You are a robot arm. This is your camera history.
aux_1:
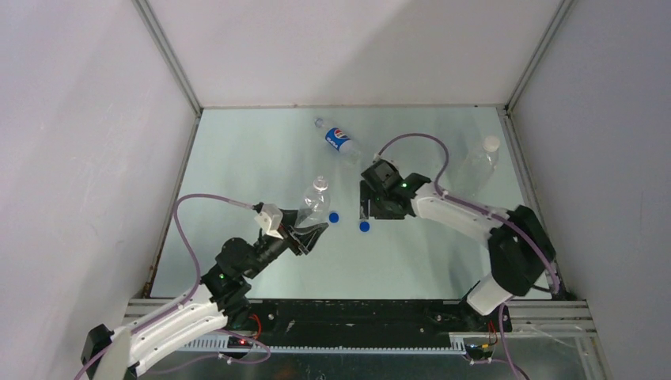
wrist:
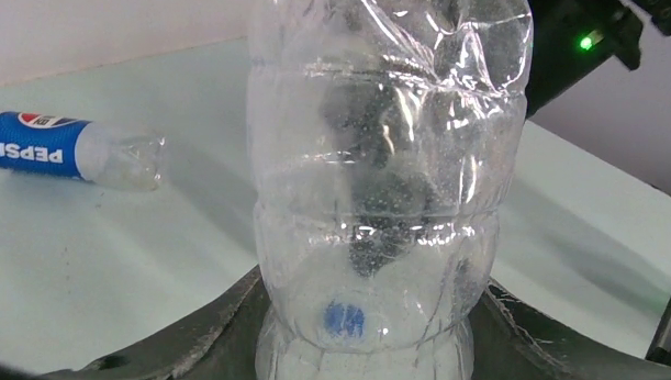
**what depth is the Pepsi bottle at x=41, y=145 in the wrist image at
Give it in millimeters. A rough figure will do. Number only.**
441

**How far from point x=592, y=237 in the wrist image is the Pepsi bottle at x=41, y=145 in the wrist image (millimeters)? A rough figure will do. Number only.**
574

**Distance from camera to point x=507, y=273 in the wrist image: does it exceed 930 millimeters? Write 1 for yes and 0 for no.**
0

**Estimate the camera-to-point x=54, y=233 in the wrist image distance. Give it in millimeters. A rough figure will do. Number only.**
424

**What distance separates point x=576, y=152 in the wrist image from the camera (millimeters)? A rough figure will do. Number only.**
681

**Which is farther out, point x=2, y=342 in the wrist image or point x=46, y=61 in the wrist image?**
point x=46, y=61 in the wrist image

